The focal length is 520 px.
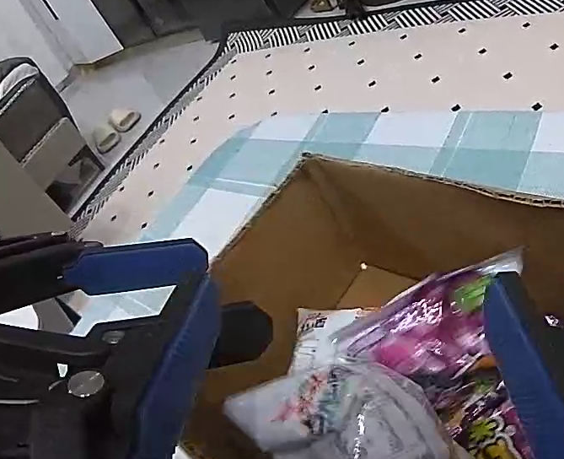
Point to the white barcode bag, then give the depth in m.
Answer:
(377, 431), 0.156 m

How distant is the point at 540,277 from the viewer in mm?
219

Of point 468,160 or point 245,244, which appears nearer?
point 245,244

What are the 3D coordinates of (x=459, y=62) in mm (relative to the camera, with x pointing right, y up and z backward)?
(481, 450, -1299)

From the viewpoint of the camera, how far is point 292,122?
1.816ft

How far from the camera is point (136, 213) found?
1.632 metres

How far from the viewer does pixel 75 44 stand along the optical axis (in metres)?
3.152

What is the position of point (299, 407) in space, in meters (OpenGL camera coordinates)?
(0.005, -0.063, -0.174)

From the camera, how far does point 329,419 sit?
0.166 meters

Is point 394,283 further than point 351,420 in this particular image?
Yes

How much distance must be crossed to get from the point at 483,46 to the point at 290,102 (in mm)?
627

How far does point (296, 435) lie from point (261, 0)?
81.46 inches

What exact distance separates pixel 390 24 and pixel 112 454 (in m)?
1.766

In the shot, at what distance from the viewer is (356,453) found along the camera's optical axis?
0.514 feet

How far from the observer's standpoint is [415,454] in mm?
150

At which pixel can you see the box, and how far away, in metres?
(495, 195), 0.200 metres

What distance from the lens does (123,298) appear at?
492 millimetres

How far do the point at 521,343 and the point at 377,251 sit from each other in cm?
23.6
